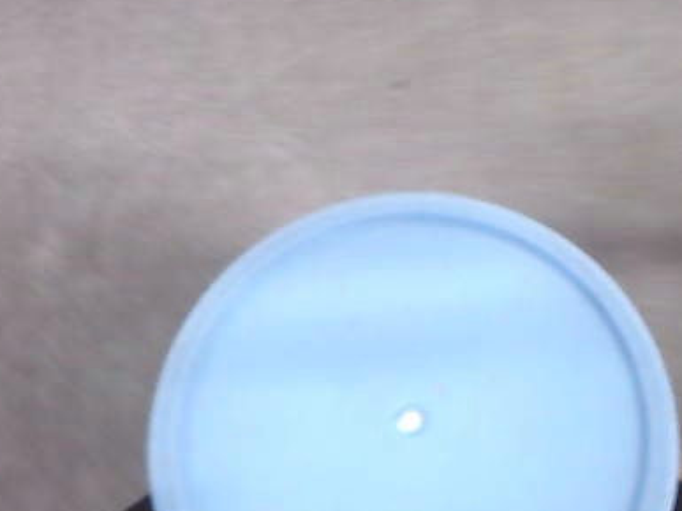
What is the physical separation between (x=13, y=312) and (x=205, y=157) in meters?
0.077

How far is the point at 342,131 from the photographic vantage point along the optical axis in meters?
0.287

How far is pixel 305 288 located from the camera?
10.0 cm

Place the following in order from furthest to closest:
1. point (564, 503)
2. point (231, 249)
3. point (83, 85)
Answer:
point (83, 85) → point (231, 249) → point (564, 503)

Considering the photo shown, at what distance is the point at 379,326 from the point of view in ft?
0.319

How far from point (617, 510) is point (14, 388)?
198mm

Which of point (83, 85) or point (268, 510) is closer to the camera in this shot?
point (268, 510)

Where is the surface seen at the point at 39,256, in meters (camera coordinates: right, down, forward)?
(-0.092, 0.001, 0.258)

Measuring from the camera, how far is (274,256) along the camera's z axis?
0.103 m

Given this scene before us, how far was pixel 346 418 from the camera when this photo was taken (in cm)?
9.2

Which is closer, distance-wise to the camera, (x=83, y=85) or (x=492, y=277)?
(x=492, y=277)

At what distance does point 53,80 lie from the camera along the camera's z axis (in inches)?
11.23

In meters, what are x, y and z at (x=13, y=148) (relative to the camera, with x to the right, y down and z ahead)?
(-0.105, -0.034, 0.273)

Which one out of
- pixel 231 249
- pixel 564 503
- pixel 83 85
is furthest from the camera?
pixel 83 85

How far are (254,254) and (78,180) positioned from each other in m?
0.183

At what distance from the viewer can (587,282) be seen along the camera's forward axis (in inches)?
3.85

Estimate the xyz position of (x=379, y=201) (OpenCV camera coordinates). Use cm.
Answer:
(0.5, -0.7, 10.5)

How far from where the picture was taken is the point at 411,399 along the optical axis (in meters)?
0.093

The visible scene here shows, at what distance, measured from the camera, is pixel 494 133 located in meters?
0.293

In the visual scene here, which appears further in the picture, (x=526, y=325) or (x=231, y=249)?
(x=231, y=249)

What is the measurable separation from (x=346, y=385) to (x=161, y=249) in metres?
0.178

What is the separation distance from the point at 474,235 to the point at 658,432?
0.033m

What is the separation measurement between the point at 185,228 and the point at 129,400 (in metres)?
0.059
